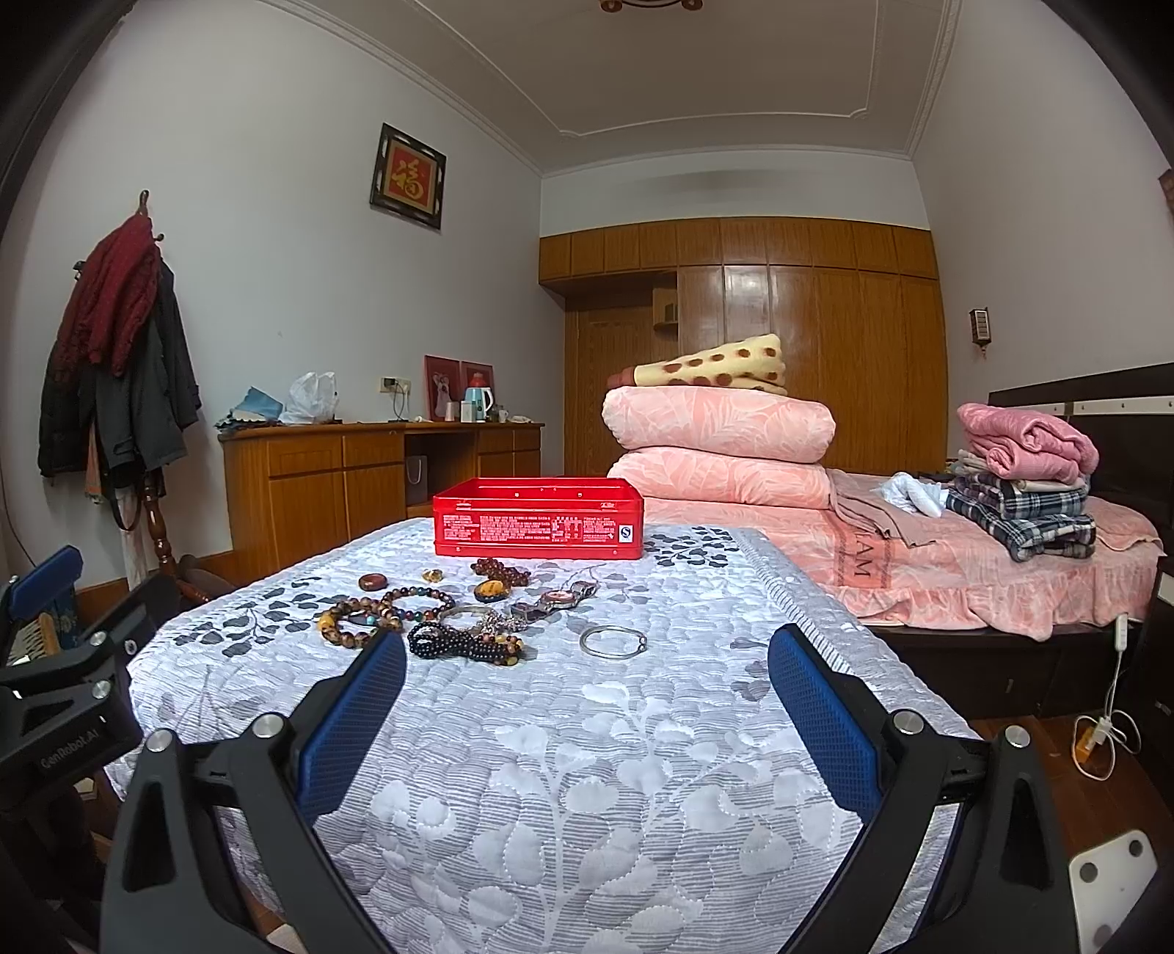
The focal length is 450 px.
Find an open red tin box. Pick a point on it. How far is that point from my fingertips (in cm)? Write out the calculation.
Where the fingertips would meet: pixel (590, 624), depth ≈ 12.9 cm
Open red tin box: pixel (538, 518), depth ≈ 50.0 cm
Forward = object depth − fingertip depth = 50.0 − 12.9 = 37.1 cm
Right of the fingertips ≈ -5.5 cm
Down from the fingertips ≈ -1.6 cm
Distance = √(forward² + right² + down²) = √(37.1² + (-5.5)² + (-1.6)²) = 37.5 cm
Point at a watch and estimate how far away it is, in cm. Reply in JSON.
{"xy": [558, 602], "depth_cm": 36.8}
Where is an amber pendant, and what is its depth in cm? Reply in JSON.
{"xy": [490, 589], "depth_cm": 39.0}
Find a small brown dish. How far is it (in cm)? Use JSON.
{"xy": [373, 582], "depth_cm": 38.7}
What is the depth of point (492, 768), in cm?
16.9
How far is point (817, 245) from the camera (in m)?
2.941
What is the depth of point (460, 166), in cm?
270.5
